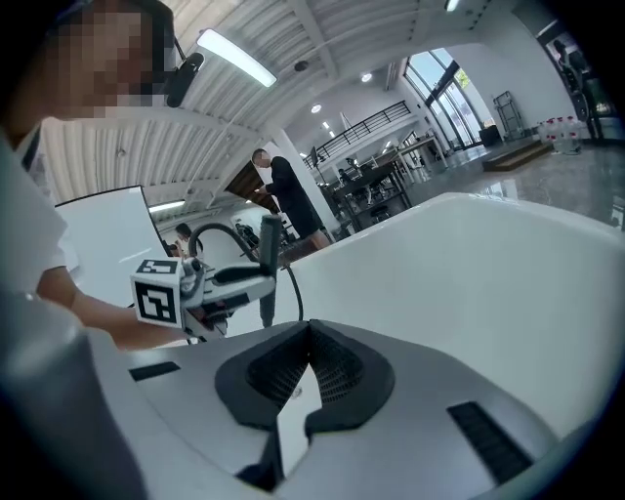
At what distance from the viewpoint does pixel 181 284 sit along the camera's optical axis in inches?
6.03

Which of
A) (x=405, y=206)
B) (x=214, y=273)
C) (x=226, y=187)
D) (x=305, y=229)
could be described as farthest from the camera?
(x=226, y=187)

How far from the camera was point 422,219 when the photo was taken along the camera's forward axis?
32.7 centimetres

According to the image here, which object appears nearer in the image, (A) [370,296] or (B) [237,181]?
(A) [370,296]

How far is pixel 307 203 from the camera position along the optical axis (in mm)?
1666

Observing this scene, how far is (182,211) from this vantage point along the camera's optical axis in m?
3.61

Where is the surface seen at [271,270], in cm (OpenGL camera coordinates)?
(-5.5, -3.5, -21.6)

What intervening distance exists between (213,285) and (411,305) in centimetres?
48.2

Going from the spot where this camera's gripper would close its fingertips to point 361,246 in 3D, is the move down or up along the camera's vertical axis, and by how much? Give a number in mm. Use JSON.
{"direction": "up", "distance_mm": 57}

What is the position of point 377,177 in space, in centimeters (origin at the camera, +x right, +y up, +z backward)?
(106.1, 109.4, -203.5)

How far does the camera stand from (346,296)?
0.44 metres

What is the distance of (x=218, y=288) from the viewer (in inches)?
6.97

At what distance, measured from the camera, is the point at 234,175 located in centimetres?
345.1

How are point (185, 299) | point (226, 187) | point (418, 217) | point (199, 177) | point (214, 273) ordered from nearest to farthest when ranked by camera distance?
1. point (185, 299)
2. point (214, 273)
3. point (418, 217)
4. point (199, 177)
5. point (226, 187)

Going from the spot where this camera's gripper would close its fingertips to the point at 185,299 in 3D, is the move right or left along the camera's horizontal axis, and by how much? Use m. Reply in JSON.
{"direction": "left", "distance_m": 0.149}

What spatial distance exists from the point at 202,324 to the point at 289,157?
10.552 ft

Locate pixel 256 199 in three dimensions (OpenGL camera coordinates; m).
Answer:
(-1.804, 1.660, -4.787)

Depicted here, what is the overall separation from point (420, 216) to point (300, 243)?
3045 millimetres

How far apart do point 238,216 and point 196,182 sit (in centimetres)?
205.8

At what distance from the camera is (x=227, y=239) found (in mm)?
4496

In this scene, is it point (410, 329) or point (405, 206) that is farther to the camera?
point (405, 206)

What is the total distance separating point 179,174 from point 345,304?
3.83 metres

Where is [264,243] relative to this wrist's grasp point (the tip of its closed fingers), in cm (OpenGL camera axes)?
(-5.8, 5.9, -10.2)

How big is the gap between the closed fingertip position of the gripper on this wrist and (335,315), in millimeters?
409

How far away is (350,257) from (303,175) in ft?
9.02

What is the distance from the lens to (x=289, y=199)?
1.60m

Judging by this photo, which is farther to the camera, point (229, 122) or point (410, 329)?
point (229, 122)
